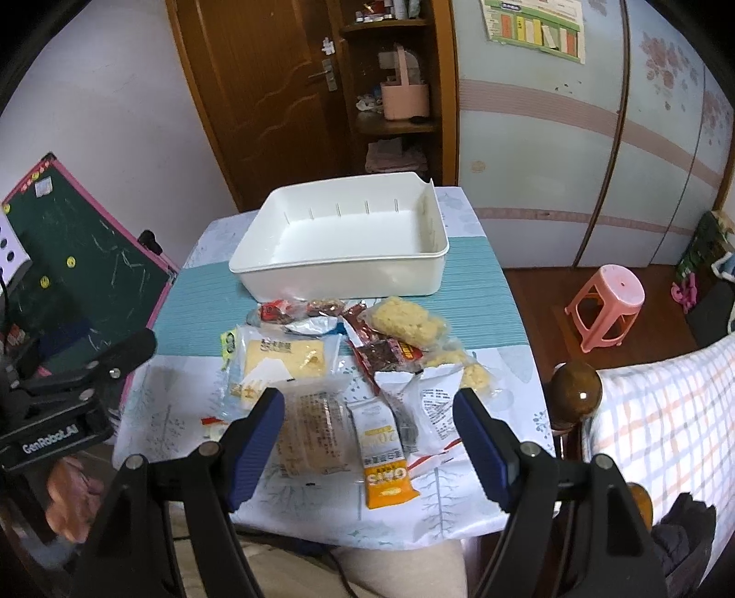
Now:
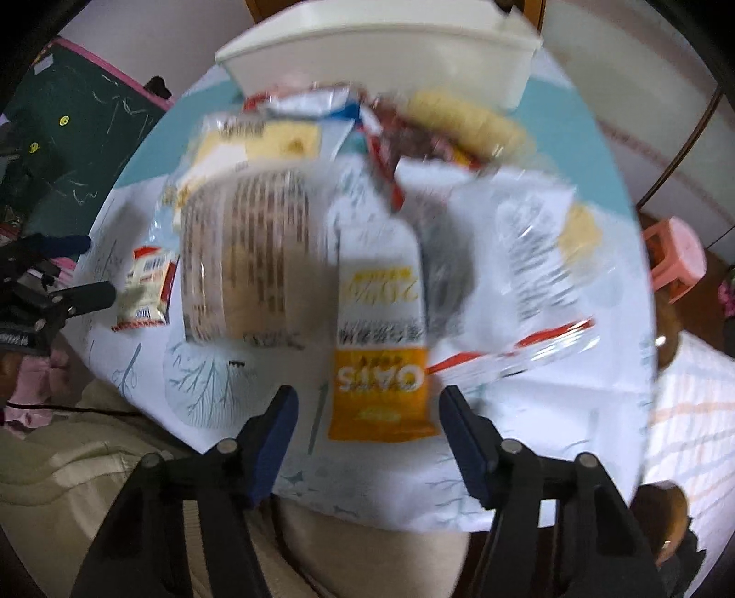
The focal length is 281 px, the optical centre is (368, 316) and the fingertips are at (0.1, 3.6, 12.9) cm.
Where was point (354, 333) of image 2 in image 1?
[371, 459]
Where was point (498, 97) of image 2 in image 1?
[425, 289]
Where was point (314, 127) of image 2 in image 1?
[320, 343]
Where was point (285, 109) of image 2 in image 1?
[299, 330]
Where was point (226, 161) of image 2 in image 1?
[271, 368]
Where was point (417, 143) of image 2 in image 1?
[382, 346]
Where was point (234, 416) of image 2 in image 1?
[312, 512]
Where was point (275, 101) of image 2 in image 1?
[291, 323]
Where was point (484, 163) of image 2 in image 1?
[419, 353]
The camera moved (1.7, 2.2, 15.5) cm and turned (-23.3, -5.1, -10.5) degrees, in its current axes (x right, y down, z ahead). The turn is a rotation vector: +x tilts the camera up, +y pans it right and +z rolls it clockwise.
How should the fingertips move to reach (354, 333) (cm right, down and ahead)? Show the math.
In image 1: (371, 459)
Lens distortion: too large to triangulate
Depth by eye ~ 11.7 cm
Right of the camera = (x - centre x) * depth / focal length = (354 - 368) * 11.7 / 281 = -0.6 cm
Down from the camera = (y - centre y) * depth / focal length = (333 - 316) * 11.7 / 281 = 0.7 cm
Offset = (right, down, depth) - fingertips = (-0.6, 0.7, 11.7) - (0.1, 3.6, 12.9) = (-0.7, -2.9, -1.2) cm
Between the fingers? no
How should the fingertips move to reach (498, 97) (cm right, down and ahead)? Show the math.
In image 1: (425, 289)
Lens distortion: too large to triangulate
Depth by eye ~ 16.5 cm
Right of the camera ~ 11.1 cm
Down from the camera ~ -18.6 cm
Offset = (right, down, depth) - fingertips = (11.1, -18.6, 16.5) - (0.1, 3.6, 12.9) = (11.0, -22.2, 3.6) cm
Between the fingers? no
